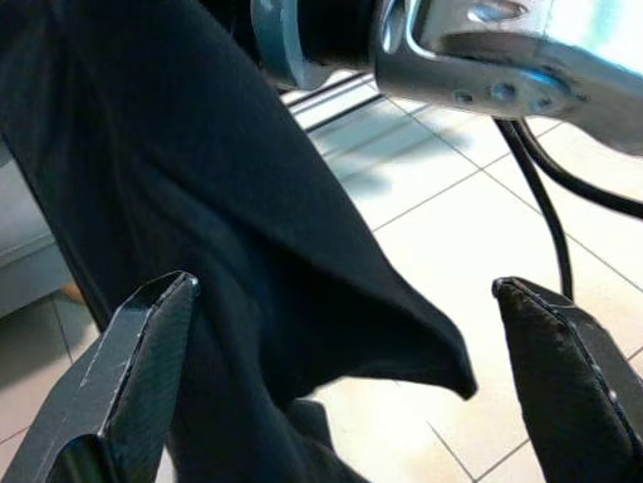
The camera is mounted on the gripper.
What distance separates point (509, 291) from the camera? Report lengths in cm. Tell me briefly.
It's roughly 10.6 cm from the lens.

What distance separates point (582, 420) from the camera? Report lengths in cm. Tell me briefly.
It's roughly 7.8 cm from the lens.

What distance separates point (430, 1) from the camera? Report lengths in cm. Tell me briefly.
It's roughly 12.8 cm from the lens.

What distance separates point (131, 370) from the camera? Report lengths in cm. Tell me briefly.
It's roughly 7.7 cm from the lens.

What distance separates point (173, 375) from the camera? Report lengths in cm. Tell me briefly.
It's roughly 9.4 cm from the lens.

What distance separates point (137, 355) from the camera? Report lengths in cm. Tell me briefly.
It's roughly 7.9 cm from the lens.

